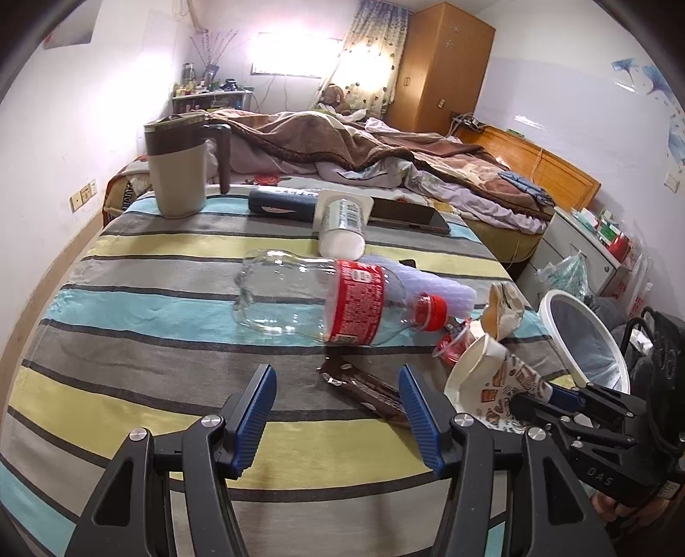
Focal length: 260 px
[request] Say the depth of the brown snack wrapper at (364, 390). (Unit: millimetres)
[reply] 169 millimetres.
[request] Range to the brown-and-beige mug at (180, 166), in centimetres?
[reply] 24.6 centimetres.
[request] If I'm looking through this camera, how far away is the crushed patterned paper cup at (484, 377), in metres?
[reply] 0.153 metres.
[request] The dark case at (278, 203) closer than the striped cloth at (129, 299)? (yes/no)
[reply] No.
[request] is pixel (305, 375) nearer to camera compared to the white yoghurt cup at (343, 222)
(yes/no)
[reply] Yes.
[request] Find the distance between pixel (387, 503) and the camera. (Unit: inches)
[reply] 4.7 inches.
